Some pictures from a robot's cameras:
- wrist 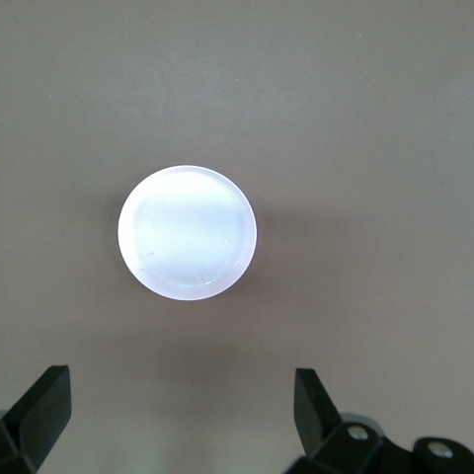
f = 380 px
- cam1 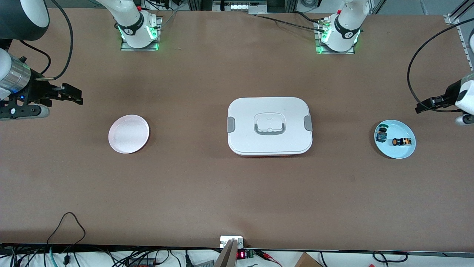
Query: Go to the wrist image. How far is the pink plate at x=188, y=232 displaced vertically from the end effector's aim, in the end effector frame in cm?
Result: Up 2.6 cm.
